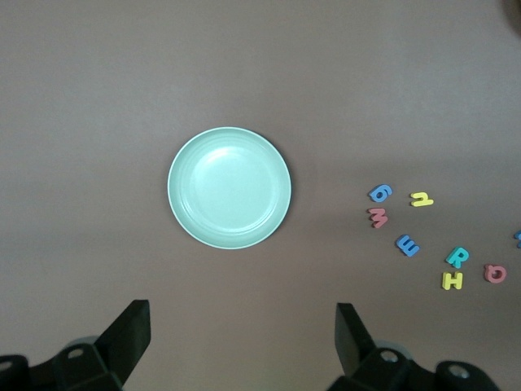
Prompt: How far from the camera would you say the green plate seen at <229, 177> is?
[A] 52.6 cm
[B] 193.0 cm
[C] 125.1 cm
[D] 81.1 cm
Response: [A]

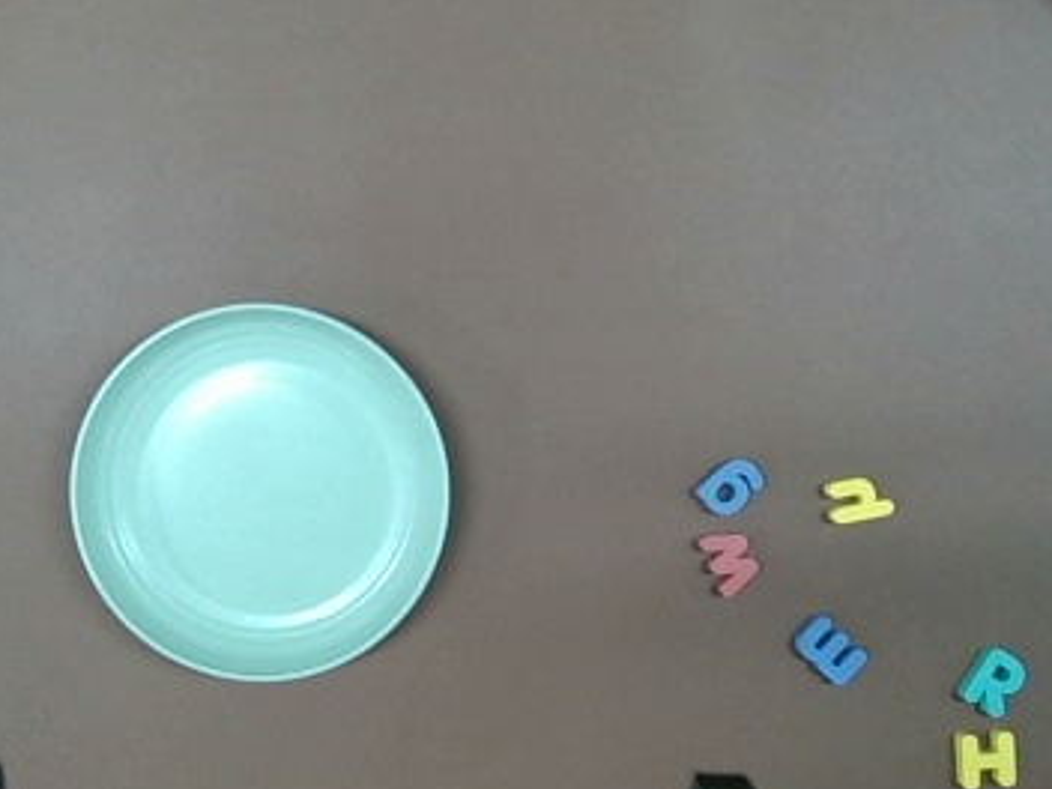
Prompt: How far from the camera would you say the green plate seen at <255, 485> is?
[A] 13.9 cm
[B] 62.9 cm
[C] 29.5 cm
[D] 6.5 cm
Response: [B]

